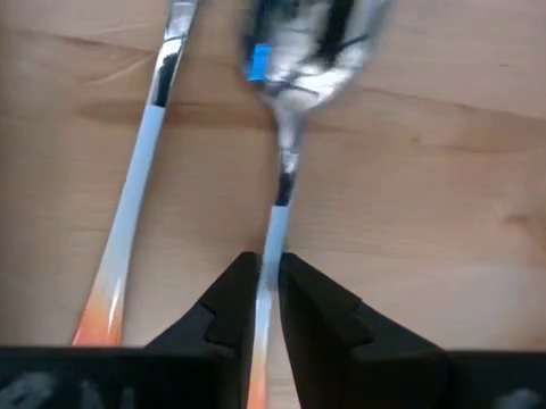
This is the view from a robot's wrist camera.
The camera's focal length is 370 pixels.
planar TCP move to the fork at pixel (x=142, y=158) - 3.4 centimetres to the left / 3.4 centimetres up.
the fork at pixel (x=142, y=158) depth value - 9.3 centimetres.
